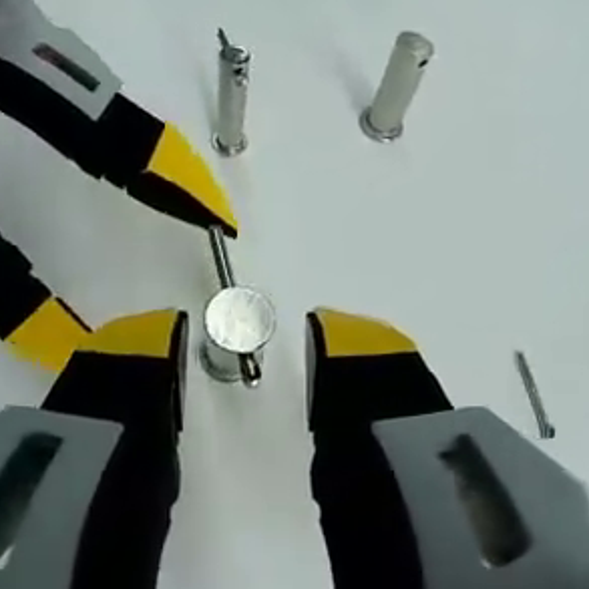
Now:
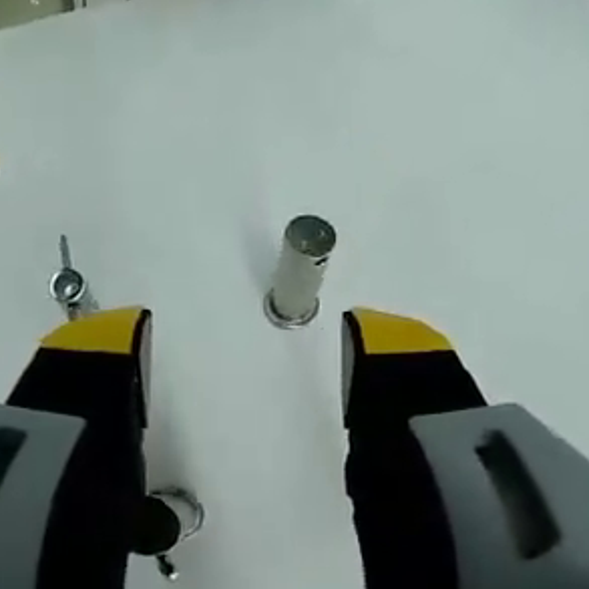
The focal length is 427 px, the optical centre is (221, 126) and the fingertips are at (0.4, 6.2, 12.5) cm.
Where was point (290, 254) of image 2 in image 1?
[397, 58]
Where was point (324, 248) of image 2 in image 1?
[425, 52]
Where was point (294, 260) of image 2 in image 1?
[399, 63]
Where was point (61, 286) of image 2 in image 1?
[230, 54]
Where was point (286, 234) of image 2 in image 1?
[396, 42]
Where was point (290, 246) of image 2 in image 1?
[398, 49]
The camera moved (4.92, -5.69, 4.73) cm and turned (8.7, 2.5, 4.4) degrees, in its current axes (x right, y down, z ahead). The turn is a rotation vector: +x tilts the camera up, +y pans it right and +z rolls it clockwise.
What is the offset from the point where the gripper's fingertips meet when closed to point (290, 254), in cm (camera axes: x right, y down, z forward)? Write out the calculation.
Match in image 1: (397, 58)
Lens distortion: too large to triangulate
Depth: about 15.2 cm
Right of the camera: about 2.6 cm
Down from the camera: about 4.8 cm
Offset = (right, down, depth) - fingertips = (2.6, 4.8, 15.2) - (0.4, 6.2, 12.5) = (2.2, -1.4, 2.7) cm
If I closed now, would that point be between the fingertips? no
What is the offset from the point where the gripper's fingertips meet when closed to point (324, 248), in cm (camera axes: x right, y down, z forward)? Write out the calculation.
Match in image 1: (425, 52)
Lens distortion: too large to triangulate
Depth: about 14.7 cm
Right of the camera: about 3.7 cm
Down from the camera: about 4.4 cm
Offset = (right, down, depth) - fingertips = (3.7, 4.4, 14.7) - (0.4, 6.2, 12.5) = (3.3, -1.8, 2.2) cm
If I closed now, would that point be between the fingertips? no
